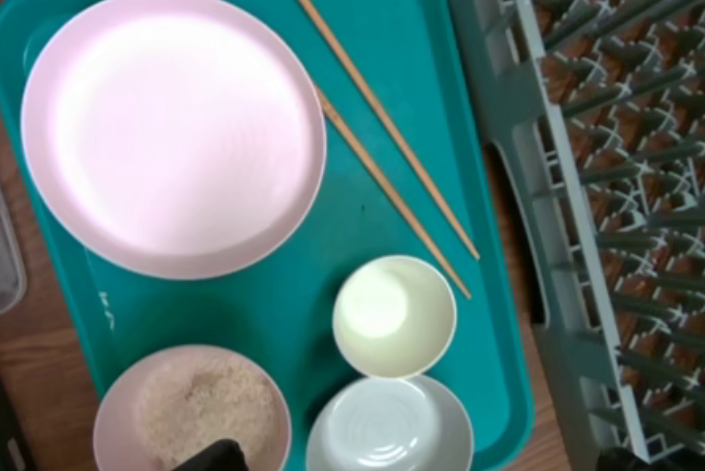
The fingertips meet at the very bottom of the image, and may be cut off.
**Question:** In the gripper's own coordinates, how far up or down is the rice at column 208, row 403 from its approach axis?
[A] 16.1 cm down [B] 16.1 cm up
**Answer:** A

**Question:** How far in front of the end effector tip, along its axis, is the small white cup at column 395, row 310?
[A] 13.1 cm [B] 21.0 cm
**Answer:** B

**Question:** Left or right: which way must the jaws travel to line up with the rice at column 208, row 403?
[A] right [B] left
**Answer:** B

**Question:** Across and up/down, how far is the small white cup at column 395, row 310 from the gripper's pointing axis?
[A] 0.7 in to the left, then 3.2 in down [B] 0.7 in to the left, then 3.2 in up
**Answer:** A

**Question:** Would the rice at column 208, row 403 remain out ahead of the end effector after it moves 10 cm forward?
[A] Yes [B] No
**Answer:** A

